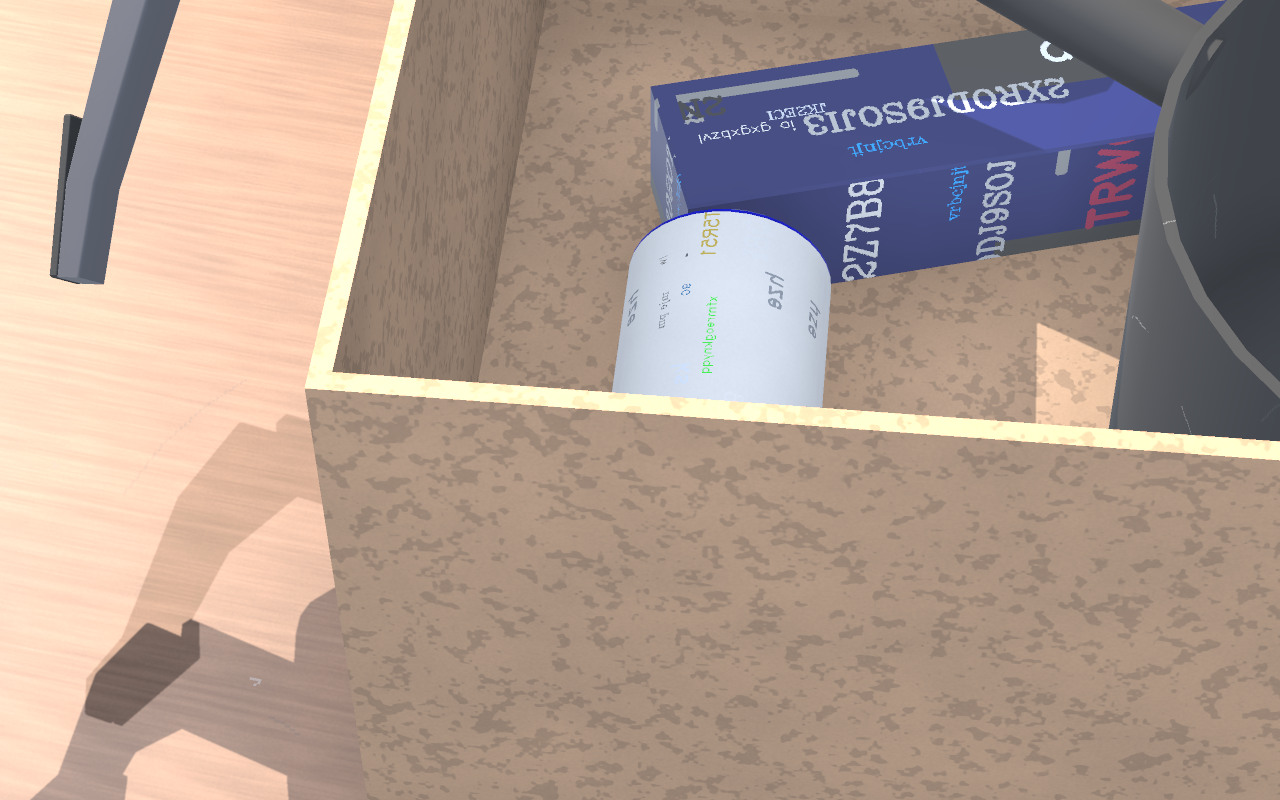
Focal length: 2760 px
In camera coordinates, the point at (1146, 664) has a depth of 558 mm.
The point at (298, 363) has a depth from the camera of 744 mm.
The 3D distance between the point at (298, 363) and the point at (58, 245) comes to 142 mm.
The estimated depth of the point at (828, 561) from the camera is 542 mm.
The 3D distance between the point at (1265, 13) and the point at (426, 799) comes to 277 mm.
